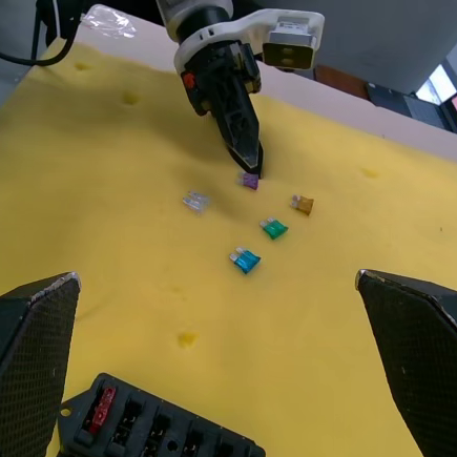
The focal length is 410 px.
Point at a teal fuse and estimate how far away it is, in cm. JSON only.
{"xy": [244, 257], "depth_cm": 29.3}
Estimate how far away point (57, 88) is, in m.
0.363
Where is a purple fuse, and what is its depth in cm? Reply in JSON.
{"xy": [247, 179], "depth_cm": 34.8}
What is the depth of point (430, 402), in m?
0.075
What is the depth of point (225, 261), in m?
0.290
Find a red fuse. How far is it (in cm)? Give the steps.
Position in the image: (100, 417)
Opposite edges: (93, 434), (110, 388)
Span in the image = √((110 - 93)² + (434 - 388)²) = 49 px
Actual span ≈ 2.0 cm
Distance from the camera = focal length × actual span / span in the image = 410 × 2.0 / 49 = 16.7 cm
